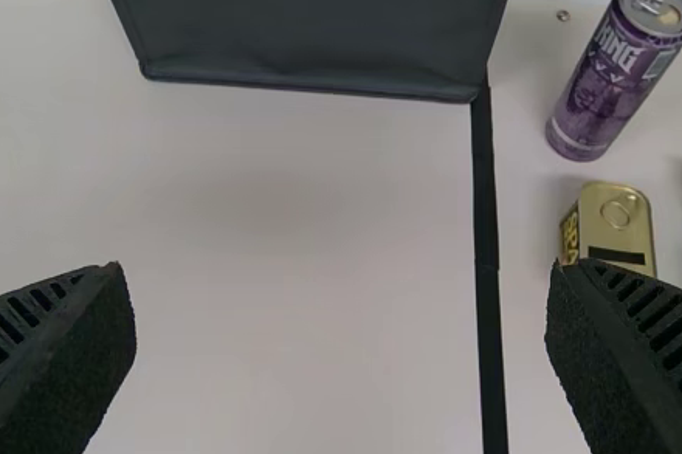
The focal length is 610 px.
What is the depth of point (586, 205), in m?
0.45
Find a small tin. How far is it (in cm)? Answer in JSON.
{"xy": [608, 225], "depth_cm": 44.7}
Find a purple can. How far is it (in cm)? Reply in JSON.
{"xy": [650, 22], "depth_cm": 39.2}
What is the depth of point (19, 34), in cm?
53.7
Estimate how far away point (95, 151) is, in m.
0.49
